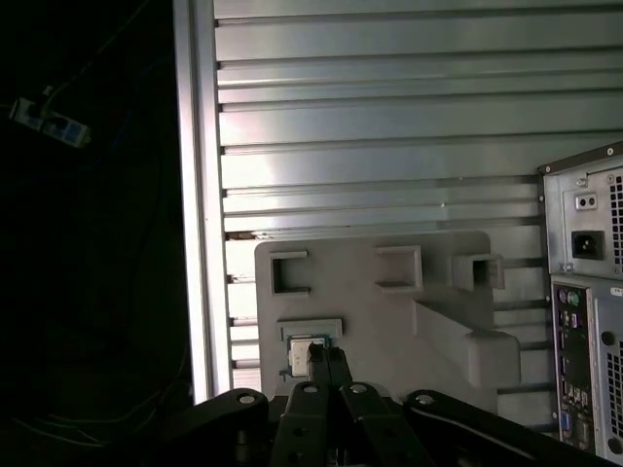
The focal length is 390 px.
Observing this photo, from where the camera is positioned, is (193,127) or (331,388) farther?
(193,127)

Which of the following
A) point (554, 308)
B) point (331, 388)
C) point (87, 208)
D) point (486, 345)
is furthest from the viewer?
point (87, 208)

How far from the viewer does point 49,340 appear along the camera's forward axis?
1184mm

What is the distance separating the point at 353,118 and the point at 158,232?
0.977 meters

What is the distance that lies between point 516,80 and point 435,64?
0.256ft

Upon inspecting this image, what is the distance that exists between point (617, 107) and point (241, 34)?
36.1cm

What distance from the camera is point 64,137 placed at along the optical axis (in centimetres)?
117.9

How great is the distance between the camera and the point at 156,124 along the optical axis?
1188 millimetres

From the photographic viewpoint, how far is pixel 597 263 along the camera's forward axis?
1.026ft

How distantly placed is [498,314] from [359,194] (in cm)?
17.4

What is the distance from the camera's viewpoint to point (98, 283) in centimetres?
118.4

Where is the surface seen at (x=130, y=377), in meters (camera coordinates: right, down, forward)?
(-0.556, 0.424, 1.191)

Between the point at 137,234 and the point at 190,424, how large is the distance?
1.205m

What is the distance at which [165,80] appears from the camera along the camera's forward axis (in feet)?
3.899

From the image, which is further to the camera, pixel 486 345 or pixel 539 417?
pixel 539 417

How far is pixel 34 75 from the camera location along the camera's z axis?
3.868 ft

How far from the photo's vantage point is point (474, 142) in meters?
0.360

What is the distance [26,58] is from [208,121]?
122.1 cm

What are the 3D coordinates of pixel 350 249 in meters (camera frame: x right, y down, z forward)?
(0.038, 0.008, 0.354)

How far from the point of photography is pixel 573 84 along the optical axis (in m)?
0.360

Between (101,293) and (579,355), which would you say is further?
(101,293)

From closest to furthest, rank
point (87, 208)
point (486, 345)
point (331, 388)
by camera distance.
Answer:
point (331, 388), point (486, 345), point (87, 208)

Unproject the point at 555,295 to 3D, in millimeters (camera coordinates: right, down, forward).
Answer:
(223, 49, 347)
